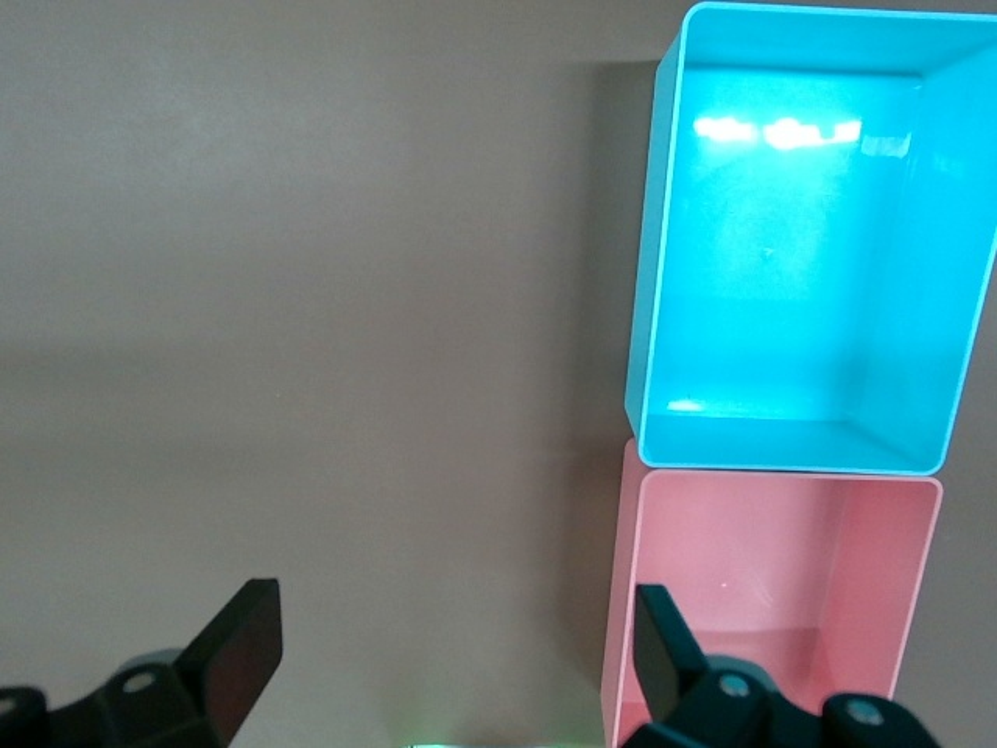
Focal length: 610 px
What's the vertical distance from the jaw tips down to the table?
around 38.5 cm
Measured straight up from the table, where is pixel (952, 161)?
around 4.9 cm
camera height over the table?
around 52.8 cm
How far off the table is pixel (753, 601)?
around 0.0 cm
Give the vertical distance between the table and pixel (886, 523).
around 4.8 cm
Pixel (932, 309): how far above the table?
around 6.3 cm
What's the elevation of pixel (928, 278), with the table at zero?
around 5.2 cm
